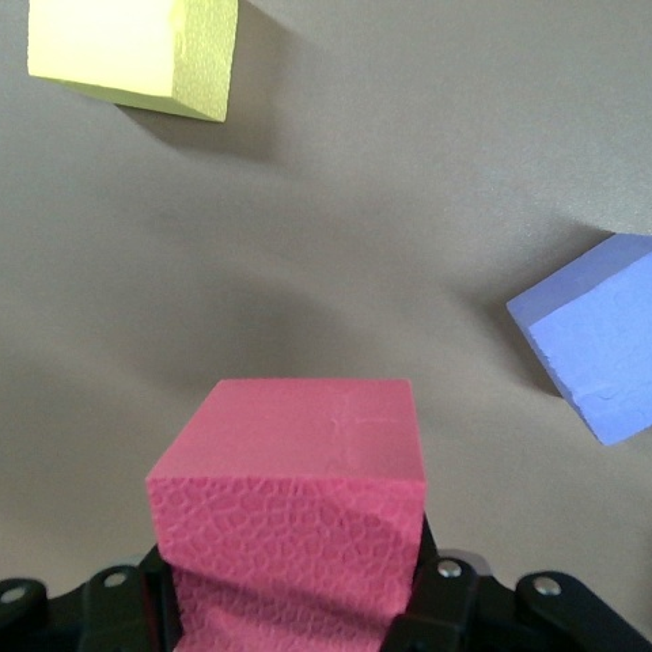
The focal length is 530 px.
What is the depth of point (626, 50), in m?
0.23
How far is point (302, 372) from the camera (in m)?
0.28
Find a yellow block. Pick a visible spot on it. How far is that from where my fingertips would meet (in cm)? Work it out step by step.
Where the fingertips would meet: pixel (304, 519), depth ≈ 16.4 cm
Yellow block: pixel (136, 53), depth ≈ 20.3 cm
Ahead = object depth - fingertip depth = 20.3 - 16.4 = 3.9 cm
Right of the fingertips ≈ -6.8 cm
Down from the fingertips ≈ -16.7 cm
Straight-line distance = √(ahead² + right² + down²) = √(3.9² + (-6.8)² + (-16.7)²) = 18.4 cm
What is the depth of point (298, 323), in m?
0.28
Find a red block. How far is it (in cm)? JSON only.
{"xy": [295, 523], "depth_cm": 12.2}
